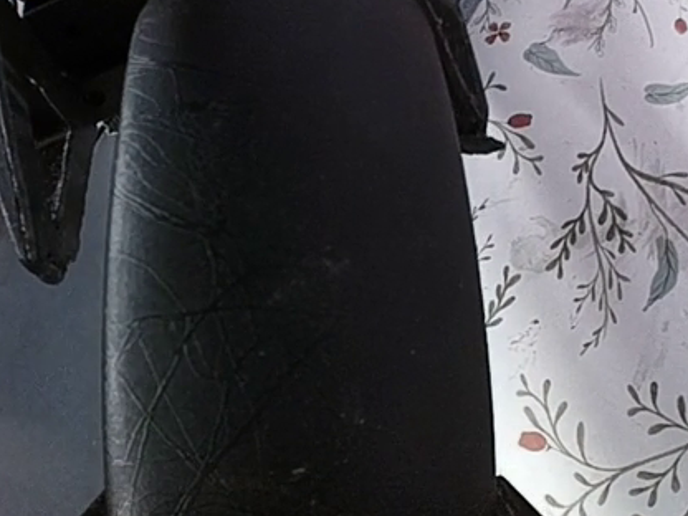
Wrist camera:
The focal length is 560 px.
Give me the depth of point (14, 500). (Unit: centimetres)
I'd estimate 40.0 cm.

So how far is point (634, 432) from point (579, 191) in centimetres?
Roughly 9.3 cm in a straight line.

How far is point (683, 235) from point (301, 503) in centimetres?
Looks like 17.0 cm.

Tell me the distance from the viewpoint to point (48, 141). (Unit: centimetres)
The depth is 14.4 cm.

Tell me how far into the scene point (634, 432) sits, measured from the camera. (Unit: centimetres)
It's about 16.8 cm away.

